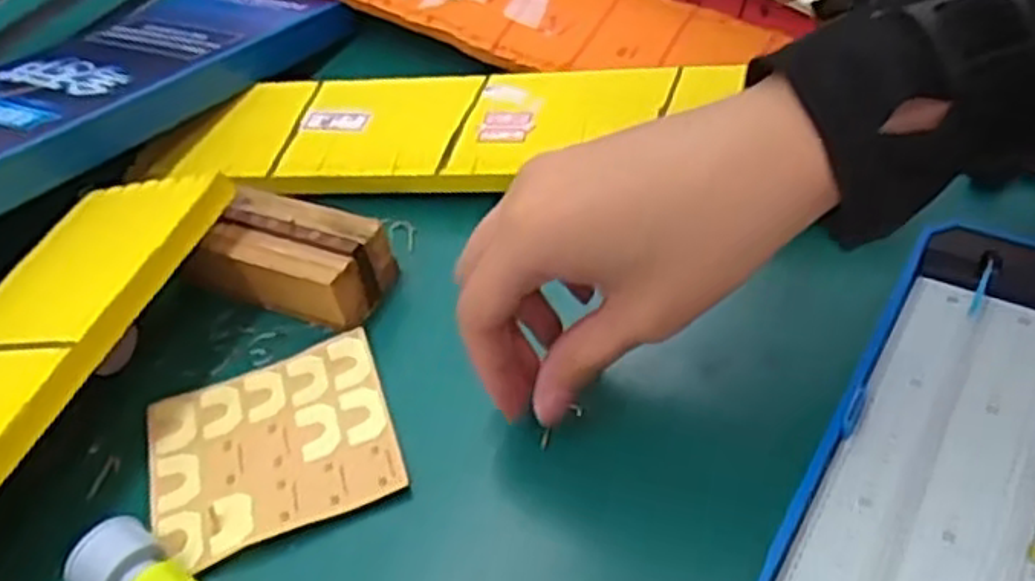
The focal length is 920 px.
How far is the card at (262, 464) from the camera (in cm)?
32.5
